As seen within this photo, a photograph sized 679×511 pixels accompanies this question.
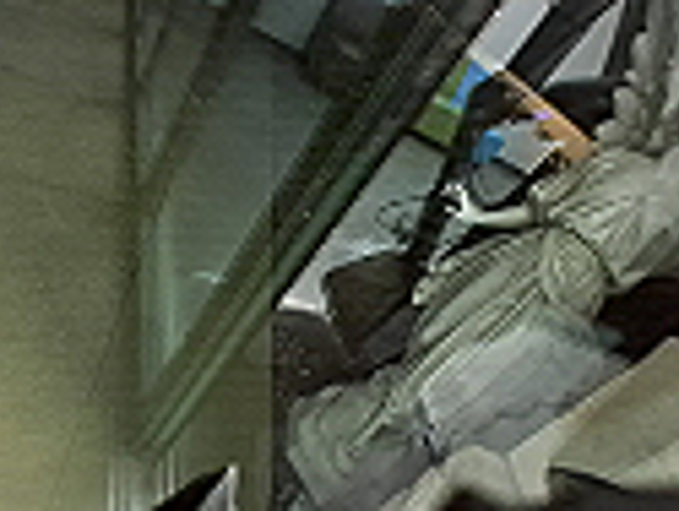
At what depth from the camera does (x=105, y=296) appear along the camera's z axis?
1.35m

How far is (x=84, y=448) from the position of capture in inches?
45.01

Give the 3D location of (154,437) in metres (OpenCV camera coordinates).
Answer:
(-0.411, 0.406, 1.076)

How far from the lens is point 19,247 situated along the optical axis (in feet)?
4.22

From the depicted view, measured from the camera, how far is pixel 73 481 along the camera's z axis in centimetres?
109.3

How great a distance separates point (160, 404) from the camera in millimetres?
1028

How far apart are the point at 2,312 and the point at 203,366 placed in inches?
25.48

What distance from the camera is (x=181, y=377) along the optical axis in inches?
37.25

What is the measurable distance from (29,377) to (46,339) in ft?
0.34

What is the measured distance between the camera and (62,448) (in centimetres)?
111.8

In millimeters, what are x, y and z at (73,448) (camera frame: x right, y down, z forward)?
(-625, 454, 1130)

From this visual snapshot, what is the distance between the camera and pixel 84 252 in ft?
4.50

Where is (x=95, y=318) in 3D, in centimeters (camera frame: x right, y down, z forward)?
(-66.3, 17.0, 130.9)

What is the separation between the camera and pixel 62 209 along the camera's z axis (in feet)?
4.53
